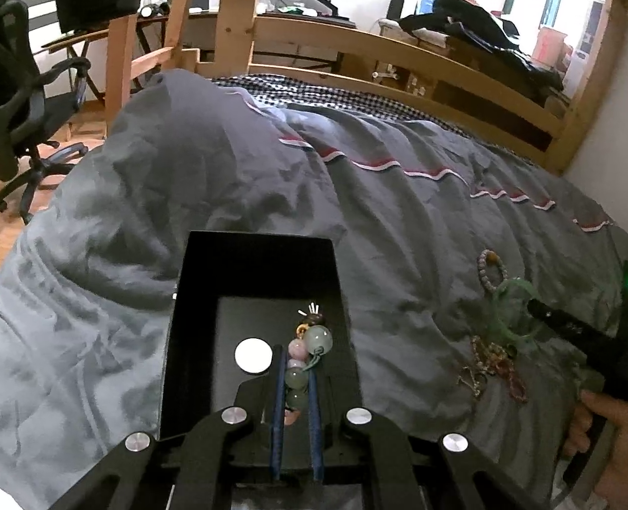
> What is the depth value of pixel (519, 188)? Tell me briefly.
Somewhere near 50.5cm.
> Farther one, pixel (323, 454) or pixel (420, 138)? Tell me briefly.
Pixel (420, 138) is the farther one.
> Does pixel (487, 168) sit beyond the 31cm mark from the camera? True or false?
true
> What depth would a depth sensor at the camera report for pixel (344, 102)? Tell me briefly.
Around 69.8cm.
